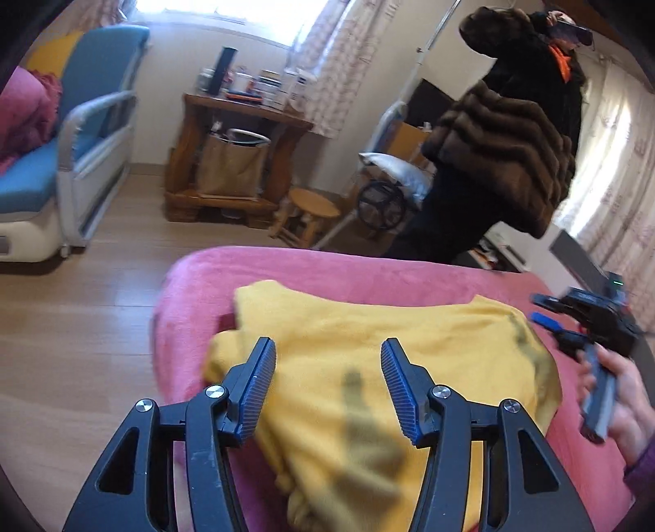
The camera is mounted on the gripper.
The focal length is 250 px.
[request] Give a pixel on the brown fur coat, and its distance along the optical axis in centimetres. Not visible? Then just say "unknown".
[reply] <504, 139>, 45 centimetres
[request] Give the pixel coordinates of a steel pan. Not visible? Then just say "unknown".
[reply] unknown
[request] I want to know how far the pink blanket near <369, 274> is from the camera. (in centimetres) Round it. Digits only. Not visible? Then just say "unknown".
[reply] 33
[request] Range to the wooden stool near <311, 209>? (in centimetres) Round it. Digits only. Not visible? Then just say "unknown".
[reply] 104
